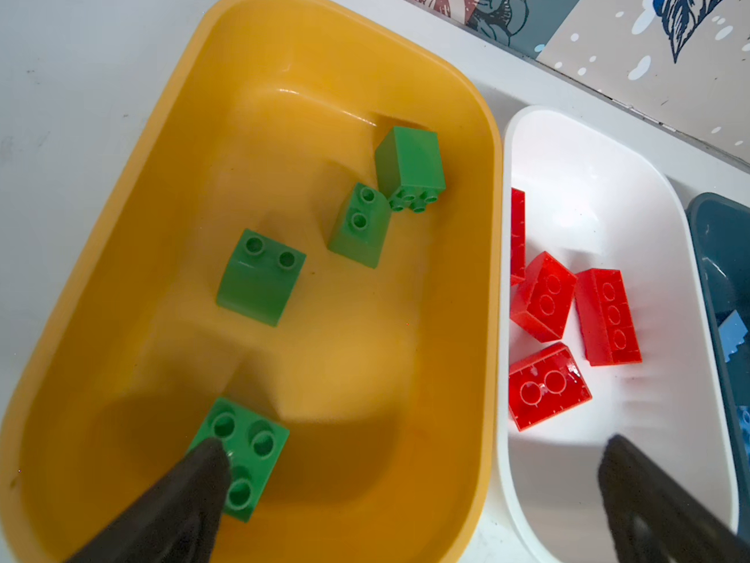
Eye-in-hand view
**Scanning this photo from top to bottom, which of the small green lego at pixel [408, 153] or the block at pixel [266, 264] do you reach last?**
The block.

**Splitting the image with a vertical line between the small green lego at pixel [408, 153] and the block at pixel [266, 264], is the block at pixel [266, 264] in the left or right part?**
Left.

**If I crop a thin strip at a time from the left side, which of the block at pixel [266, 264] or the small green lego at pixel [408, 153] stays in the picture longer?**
The small green lego.

